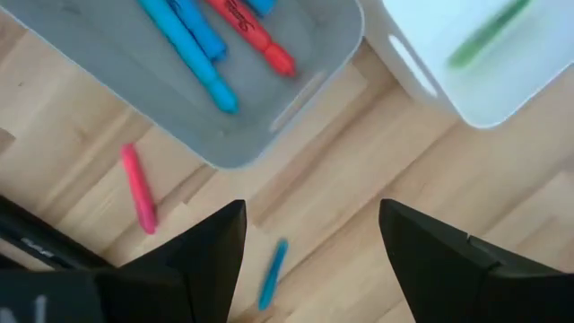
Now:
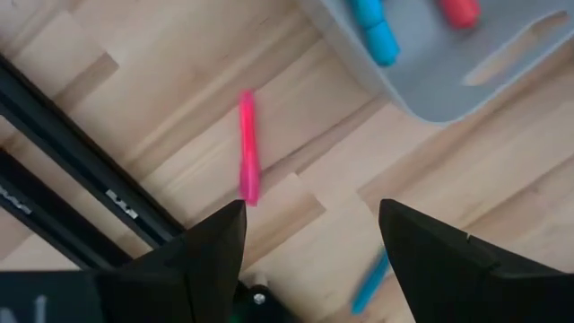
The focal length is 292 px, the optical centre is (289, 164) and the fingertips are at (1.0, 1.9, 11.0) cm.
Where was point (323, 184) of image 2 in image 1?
[209, 208]
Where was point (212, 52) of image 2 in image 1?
[91, 118]
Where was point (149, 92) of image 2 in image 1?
[46, 155]
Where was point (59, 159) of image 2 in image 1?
out of view
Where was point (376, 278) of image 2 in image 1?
[271, 277]
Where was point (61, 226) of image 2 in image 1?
out of view
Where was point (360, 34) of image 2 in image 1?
[203, 90]
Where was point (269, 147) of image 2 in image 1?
[157, 185]
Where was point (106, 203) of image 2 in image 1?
[22, 248]
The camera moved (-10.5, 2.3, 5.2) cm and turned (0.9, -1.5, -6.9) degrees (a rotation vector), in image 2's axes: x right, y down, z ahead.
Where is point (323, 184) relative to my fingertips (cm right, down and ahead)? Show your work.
In image 1: (209, 208)
Lens distortion: small
With the camera's turn undone = (209, 208) rotated by (-0.9, 1.5, 6.9) degrees = (212, 203)
Shift in x = 212 - 323 = -111 px
Pixels from centre = 212 - 289 = -77 px
Depth = (focal length * move right - pixels from centre * move ahead) / shift = (292 * (-10.5) - (-77) * 5.2) / (-111) = (-3066 - (-400.4)) / (-111) = -2665.6 / (-111) = 24.0 cm
Right of the camera = (x - centre x) * depth / focal length = (323 - 289) * 24.0 / 292 = 2.8 cm
Down from the camera = (y - centre y) * depth / focal length = (184 - 164) * 24.0 / 292 = 1.6 cm
Offset = (right, down, depth) - fingertips = (2.8, 1.6, 24.0) - (1.0, 1.9, 11.0) = (1.8, -0.3, 13.0) cm
Is that point where the fingertips would close? no
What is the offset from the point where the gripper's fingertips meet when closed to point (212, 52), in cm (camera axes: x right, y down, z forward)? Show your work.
In image 1: (91, 118)
Lens distortion: small
With the camera's turn undone = (91, 118) rotated by (-0.9, 1.5, 6.9) degrees = (109, 101)
Shift in x = 109 - 212 = -103 px
Pixels from centre = 109 - 289 = -180 px
Depth = (focal length * move right - pixels from centre * move ahead) / shift = (292 * (-10.5) - (-180) * 5.2) / (-103) = (-3066 - (-936)) / (-103) = -2130 / (-103) = 20.7 cm
Right of the camera = (x - centre x) * depth / focal length = (212 - 289) * 20.7 / 292 = -5.5 cm
Down from the camera = (y - centre y) * depth / focal length = (52 - 164) * 20.7 / 292 = -7.9 cm
Offset = (right, down, depth) - fingertips = (-5.5, -7.9, 20.7) - (1.0, 1.9, 11.0) = (-6.5, -9.8, 9.7) cm
Is that point where the fingertips would close? no
